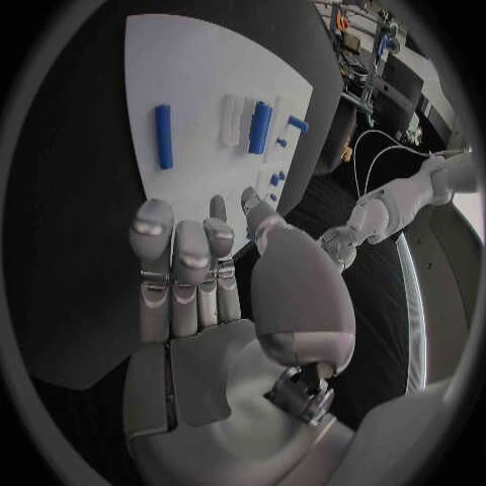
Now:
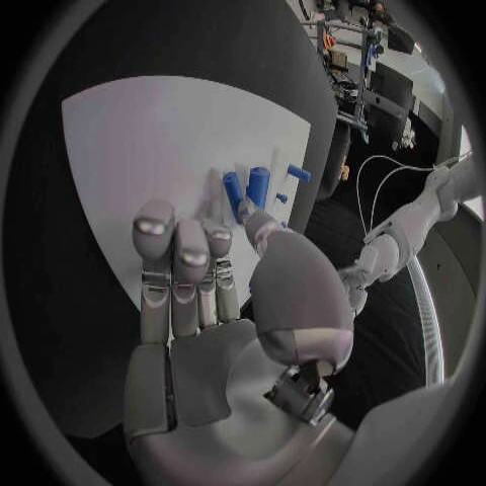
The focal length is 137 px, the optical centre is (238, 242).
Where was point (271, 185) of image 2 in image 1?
[272, 128]
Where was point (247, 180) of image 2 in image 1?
[253, 112]
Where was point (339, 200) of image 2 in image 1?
[340, 183]
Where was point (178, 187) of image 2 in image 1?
[200, 101]
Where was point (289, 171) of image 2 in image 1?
[290, 121]
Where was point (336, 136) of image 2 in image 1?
[341, 114]
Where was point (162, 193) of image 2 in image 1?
[187, 102]
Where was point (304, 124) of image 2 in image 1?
[307, 85]
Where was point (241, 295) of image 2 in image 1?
[240, 235]
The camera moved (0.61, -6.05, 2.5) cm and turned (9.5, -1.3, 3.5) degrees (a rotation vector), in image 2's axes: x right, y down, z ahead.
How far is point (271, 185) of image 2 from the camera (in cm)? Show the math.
Match in image 1: (272, 128)
Lens distortion: too large to triangulate
Depth by eye ≈ 21.2 cm
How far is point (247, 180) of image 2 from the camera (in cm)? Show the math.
Match in image 1: (253, 112)
Lens distortion: too large to triangulate
Depth by eye ≈ 15.3 cm
